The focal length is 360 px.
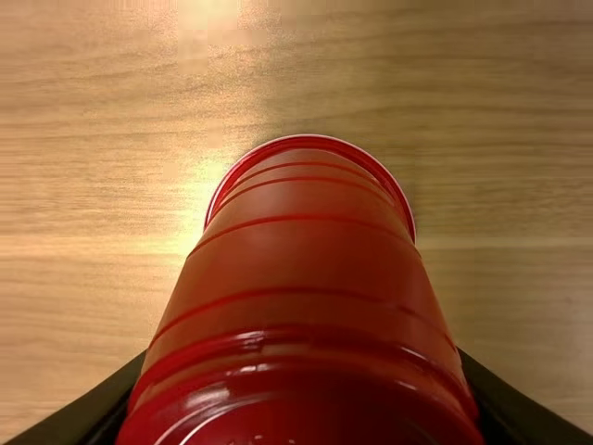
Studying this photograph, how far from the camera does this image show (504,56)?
137 millimetres

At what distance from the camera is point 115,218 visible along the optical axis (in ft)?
0.531

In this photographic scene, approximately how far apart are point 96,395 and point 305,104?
0.118 m

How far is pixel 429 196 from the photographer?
0.509ft

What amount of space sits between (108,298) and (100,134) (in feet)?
0.256

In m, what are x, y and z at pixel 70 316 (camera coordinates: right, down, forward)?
(-0.114, 0.048, 0.179)

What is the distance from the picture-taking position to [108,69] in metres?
0.142

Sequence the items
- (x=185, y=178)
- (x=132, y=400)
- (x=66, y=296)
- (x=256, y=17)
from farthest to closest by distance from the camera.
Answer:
1. (x=66, y=296)
2. (x=185, y=178)
3. (x=256, y=17)
4. (x=132, y=400)

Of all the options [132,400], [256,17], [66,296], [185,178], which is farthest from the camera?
[66,296]

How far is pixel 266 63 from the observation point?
0.459 ft

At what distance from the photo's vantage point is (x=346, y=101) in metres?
0.144

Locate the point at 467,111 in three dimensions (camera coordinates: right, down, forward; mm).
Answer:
(67, -44, 144)

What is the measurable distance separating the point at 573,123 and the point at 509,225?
4.7 cm

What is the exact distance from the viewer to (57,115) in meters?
0.148

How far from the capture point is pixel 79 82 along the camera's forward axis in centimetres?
14.4

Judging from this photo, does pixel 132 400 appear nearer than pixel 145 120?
Yes

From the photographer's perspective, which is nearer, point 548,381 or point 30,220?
point 30,220

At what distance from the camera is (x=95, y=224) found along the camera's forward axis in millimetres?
163

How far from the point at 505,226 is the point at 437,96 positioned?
0.213 feet

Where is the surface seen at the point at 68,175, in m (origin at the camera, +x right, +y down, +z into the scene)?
(-0.101, -0.020, 0.156)

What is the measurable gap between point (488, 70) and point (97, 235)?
0.590 feet

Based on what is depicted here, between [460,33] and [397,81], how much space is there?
0.028 meters

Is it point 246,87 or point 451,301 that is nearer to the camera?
point 246,87
